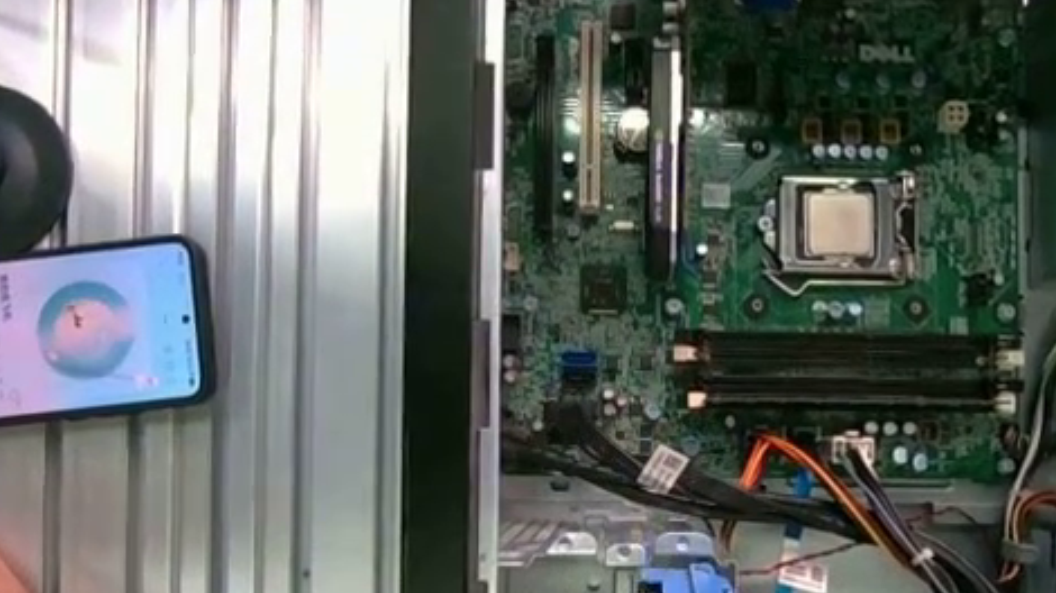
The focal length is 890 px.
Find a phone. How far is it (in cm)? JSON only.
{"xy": [97, 329], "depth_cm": 40.9}
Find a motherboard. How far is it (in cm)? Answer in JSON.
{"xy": [762, 183], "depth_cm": 41.5}
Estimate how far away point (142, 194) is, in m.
0.422
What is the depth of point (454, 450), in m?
0.252
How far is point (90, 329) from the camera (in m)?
0.409
